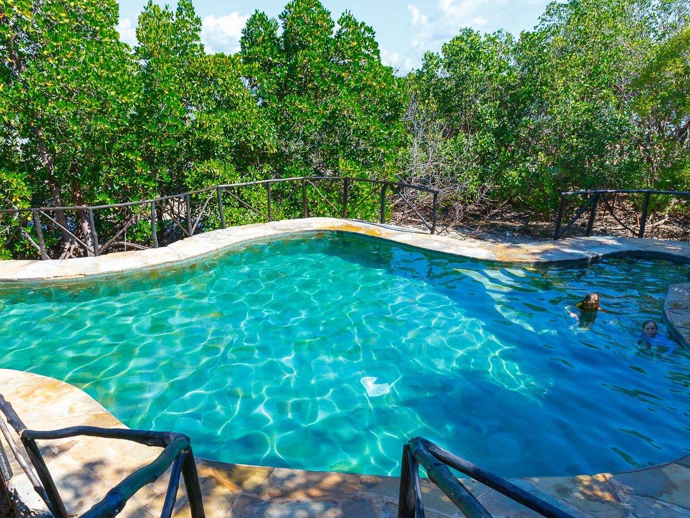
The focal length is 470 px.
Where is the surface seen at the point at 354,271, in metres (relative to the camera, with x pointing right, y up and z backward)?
(0.12, -0.26, -9.16)

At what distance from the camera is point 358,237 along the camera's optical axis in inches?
409

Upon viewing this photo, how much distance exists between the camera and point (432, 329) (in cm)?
725

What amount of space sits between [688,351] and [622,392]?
1057 millimetres

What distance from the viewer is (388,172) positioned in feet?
49.3

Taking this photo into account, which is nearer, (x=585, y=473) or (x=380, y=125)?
(x=585, y=473)

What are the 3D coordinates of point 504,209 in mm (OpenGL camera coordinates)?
(5473, 1691, -17796)

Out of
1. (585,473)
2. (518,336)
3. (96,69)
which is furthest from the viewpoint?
(96,69)

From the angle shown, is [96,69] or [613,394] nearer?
[613,394]

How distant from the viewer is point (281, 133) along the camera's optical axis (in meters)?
14.2

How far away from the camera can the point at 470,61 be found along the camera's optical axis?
17884 millimetres

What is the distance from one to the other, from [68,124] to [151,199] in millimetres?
3936

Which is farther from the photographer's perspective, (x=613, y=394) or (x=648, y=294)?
(x=648, y=294)

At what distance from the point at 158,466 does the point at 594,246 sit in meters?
9.96

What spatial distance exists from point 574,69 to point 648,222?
17.7 feet

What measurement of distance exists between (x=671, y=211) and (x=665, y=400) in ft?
38.4

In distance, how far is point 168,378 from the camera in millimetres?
5630

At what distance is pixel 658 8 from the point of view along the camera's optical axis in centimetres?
2123

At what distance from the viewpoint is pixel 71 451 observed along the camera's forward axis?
3.49 metres

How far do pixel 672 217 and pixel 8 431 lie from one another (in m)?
17.4

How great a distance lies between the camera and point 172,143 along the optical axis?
1204 cm

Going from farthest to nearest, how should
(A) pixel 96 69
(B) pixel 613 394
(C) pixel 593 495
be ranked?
(A) pixel 96 69, (B) pixel 613 394, (C) pixel 593 495

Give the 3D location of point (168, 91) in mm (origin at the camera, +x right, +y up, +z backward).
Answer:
(-4574, 4265, -11867)
